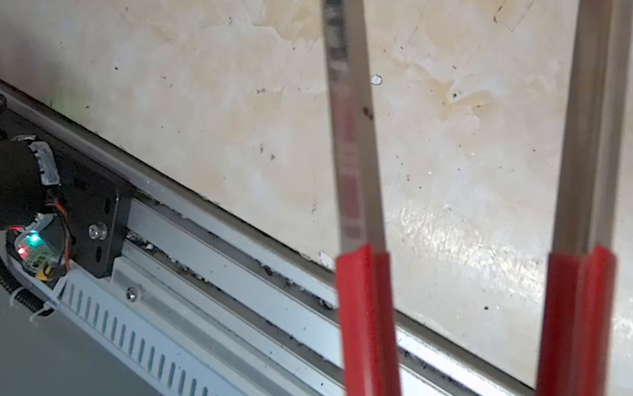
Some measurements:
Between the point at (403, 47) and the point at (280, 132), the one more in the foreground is the point at (403, 47).
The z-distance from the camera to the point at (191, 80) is 0.379 m.
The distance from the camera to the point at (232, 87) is 0.356 m.
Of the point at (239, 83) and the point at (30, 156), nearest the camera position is the point at (239, 83).
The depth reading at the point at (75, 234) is 0.457 m.
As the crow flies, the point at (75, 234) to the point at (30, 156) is 0.061 m.
